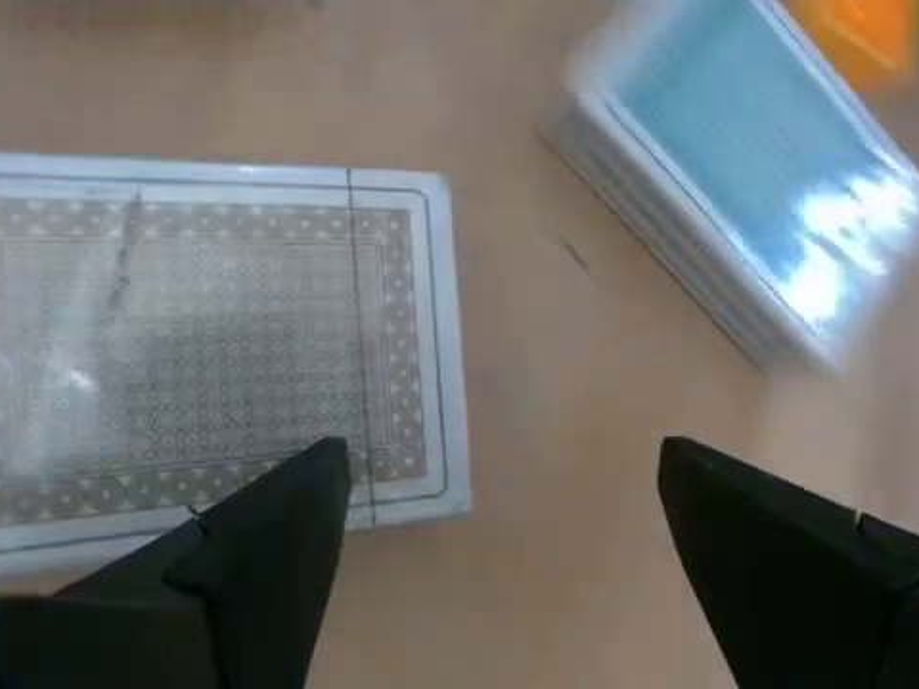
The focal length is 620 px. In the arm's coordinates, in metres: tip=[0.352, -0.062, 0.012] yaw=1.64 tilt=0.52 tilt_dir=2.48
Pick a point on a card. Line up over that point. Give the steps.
Card: pixel (169, 345)
Where the gripper would land: (469, 451)
Error right in the picture: about -0.054 m
Error up in the picture: about 0.020 m
Picture right, in the arm's axes = (cos(yaw), sin(yaw)) = (cos(1.64), sin(1.64)) = (-0.069, 0.998)
Picture up, in the arm's axes = (-sin(yaw), cos(yaw)) = (-0.998, -0.069)
Move = error right * picture right + error up * picture up = -0.054 * (-0.069, 0.998) + 0.020 * (-0.998, -0.069) = (-0.016, -0.055) m
Target = tip + move = (0.352, -0.062) + (-0.016, -0.055) = (0.336, -0.117) m
Distance to move = sqrt((-0.016)^2 + (-0.055)^2) = 0.057 m
Lined up already (within 0.02 m)? 0.057 >= 0.02, so no
